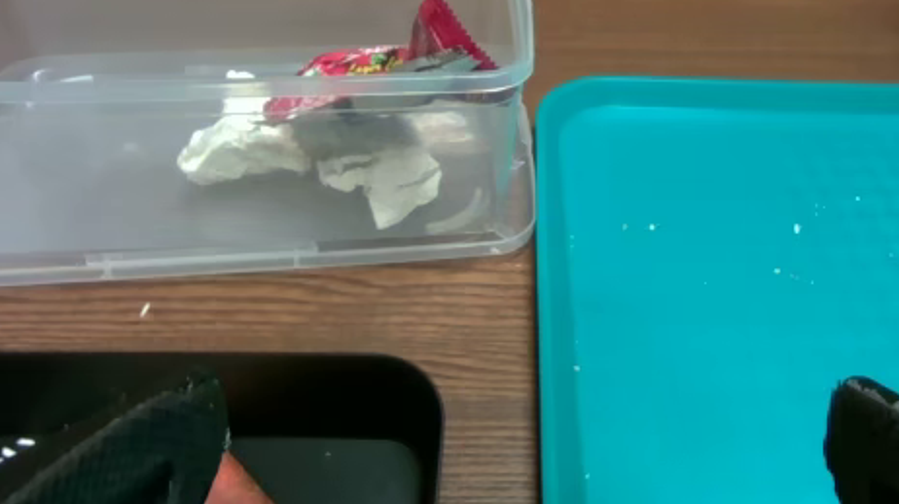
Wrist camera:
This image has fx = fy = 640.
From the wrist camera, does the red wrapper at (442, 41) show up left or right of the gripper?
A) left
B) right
A) left
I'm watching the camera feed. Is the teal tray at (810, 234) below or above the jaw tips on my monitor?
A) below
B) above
B) above
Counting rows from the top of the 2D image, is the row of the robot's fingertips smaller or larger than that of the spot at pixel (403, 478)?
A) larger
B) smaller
B) smaller
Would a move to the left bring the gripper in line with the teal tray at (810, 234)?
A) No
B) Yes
A) No
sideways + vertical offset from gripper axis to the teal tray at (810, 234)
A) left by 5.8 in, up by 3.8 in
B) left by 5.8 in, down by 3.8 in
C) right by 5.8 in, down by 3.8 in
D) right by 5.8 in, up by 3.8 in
C) right by 5.8 in, down by 3.8 in
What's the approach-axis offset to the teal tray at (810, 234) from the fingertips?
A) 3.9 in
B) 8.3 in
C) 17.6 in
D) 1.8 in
B) 8.3 in
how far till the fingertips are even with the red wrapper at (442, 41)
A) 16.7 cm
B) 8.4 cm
A) 16.7 cm
